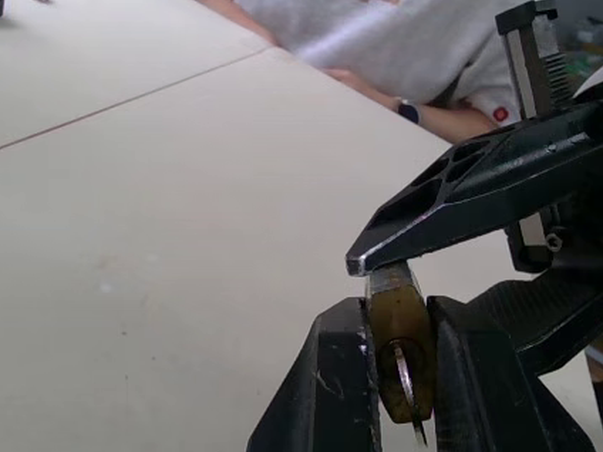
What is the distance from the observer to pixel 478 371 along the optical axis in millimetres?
69

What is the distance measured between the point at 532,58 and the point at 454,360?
11.0 cm

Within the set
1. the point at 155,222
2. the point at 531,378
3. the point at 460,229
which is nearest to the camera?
the point at 531,378

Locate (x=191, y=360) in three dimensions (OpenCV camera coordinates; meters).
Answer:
(-0.044, 0.055, 0.227)

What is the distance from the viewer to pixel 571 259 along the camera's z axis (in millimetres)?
141

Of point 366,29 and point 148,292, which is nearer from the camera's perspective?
point 148,292

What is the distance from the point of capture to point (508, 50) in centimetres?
15.7

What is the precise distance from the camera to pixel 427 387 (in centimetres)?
8.8

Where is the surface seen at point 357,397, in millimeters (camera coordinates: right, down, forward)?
(7, 21, 66)

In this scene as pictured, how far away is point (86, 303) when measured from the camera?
0.751ft

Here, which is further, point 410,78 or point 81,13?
point 410,78

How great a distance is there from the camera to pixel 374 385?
0.226 ft

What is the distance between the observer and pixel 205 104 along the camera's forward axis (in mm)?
440

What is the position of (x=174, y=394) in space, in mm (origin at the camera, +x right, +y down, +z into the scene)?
(-48, 64, 210)

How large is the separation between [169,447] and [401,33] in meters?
0.695

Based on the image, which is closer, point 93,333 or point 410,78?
point 93,333

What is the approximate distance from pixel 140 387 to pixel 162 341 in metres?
0.026

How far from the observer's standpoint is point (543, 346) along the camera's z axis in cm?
11.7

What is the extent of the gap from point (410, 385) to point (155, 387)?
5.77 inches

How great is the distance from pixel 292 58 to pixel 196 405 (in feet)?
1.754

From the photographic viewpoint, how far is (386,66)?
0.793 metres

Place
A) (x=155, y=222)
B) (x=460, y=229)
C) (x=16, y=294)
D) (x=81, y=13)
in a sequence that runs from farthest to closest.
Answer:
(x=81, y=13) → (x=155, y=222) → (x=16, y=294) → (x=460, y=229)

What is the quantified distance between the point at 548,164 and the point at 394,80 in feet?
2.356
